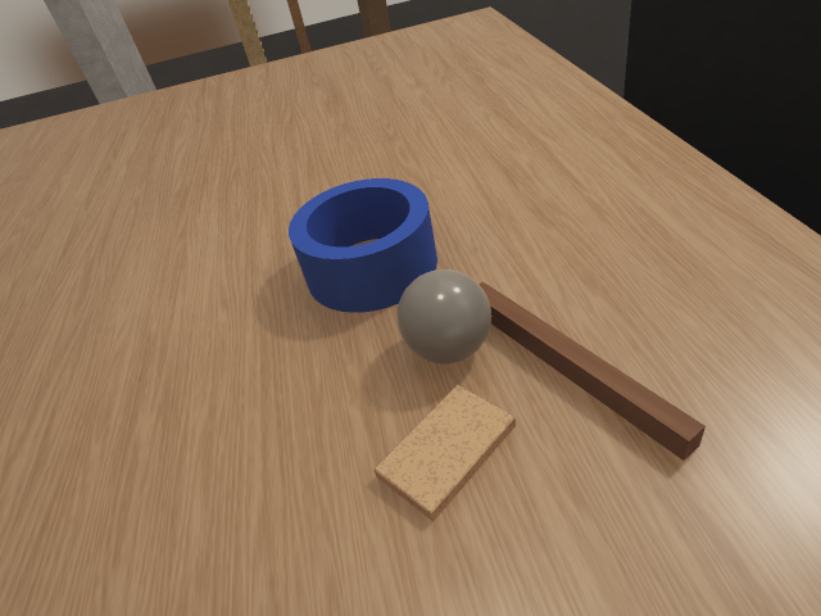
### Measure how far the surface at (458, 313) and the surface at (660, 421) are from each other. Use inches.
Roughly 5 inches.

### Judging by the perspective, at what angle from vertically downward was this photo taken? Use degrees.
Roughly 49°.

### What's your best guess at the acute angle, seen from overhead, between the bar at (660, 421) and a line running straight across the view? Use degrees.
Roughly 54°.

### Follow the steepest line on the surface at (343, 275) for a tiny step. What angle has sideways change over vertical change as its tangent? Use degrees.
Roughly 0°.

